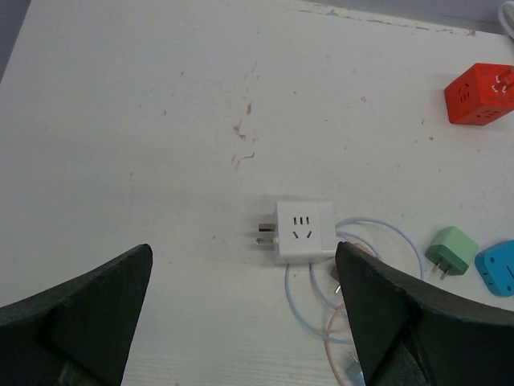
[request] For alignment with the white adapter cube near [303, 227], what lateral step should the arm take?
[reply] 5.0 cm to the right
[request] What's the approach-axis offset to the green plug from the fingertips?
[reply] 10.9 cm
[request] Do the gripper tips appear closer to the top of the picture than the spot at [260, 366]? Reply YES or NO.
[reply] YES
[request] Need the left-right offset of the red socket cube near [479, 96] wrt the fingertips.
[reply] 28.6 cm to the right
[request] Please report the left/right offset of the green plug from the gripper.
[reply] 22.9 cm to the right
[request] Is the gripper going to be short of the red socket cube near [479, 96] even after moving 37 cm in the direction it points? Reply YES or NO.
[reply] NO
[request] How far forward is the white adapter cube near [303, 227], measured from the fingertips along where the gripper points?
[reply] 10.3 cm
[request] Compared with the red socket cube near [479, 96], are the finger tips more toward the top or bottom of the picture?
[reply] bottom
